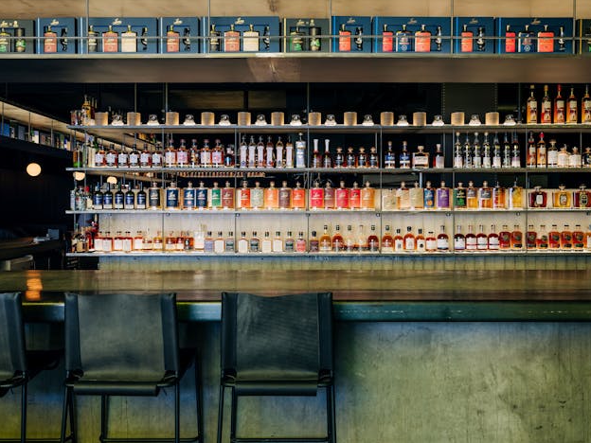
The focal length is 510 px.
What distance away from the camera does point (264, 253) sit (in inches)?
184

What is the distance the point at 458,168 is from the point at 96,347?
3.56 m

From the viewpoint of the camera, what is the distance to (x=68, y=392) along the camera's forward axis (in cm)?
212

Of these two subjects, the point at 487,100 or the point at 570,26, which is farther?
the point at 487,100

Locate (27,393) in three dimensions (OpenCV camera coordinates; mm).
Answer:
(-1290, 829, 2509)

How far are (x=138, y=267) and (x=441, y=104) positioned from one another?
3281 millimetres

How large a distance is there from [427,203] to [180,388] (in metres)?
2.98

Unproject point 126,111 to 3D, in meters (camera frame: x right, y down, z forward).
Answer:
(-2.52, -1.65, 7.63)

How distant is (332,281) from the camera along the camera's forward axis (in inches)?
101

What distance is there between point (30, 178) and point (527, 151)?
383 inches

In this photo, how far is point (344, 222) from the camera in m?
4.93

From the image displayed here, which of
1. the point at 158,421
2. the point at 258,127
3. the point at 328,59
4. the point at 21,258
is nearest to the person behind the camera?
the point at 158,421

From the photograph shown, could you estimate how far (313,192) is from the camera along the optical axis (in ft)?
15.2

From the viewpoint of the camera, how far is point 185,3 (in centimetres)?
386

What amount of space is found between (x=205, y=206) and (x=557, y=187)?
343 centimetres

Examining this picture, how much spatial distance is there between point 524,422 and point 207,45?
3.29m

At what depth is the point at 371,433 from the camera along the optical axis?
94.4 inches

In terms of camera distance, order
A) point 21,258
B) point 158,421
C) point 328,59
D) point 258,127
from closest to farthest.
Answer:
point 158,421
point 328,59
point 258,127
point 21,258

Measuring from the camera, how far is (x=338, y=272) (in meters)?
2.94

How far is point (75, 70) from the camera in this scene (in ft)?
13.0

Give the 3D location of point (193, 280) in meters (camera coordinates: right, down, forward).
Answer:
(-0.52, 0.30, 2.62)

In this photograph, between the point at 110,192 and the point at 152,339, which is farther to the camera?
the point at 110,192
